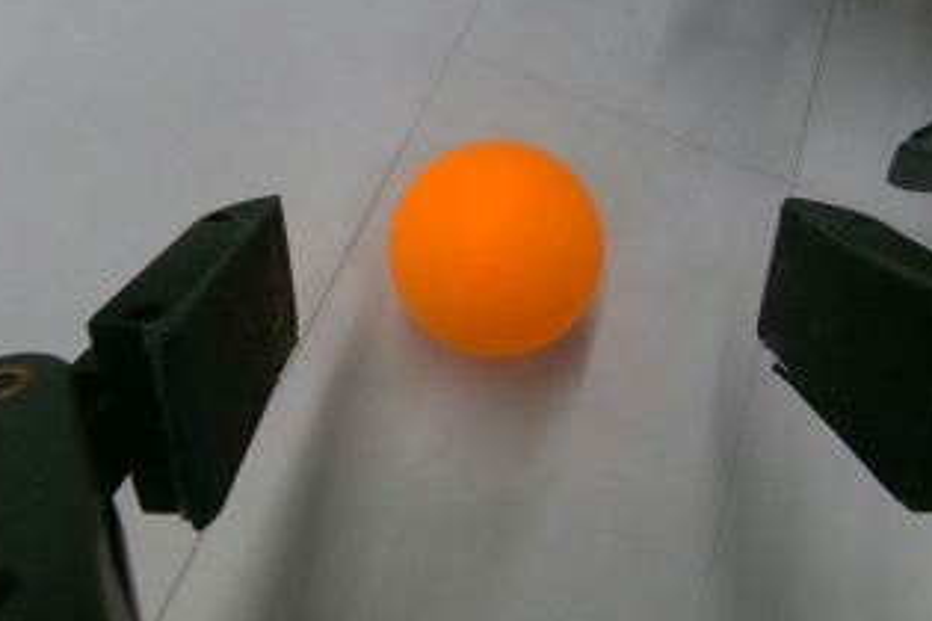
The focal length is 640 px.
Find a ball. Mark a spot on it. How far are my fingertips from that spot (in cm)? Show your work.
Where the fingertips would meet: at (516, 265), depth ≈ 10.8 cm
Ball: at (498, 249), depth ≈ 10.4 cm
Forward = object depth − fingertip depth = 10.4 − 10.8 = -0.4 cm
Right of the fingertips ≈ -0.3 cm
Down from the fingertips ≈ -0.2 cm
Straight-line distance = √(forward² + right² + down²) = √((-0.4)² + (-0.3)² + (-0.2)²) = 0.5 cm
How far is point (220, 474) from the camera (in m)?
0.08
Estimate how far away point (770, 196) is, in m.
0.16
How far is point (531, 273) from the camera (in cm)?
10.5
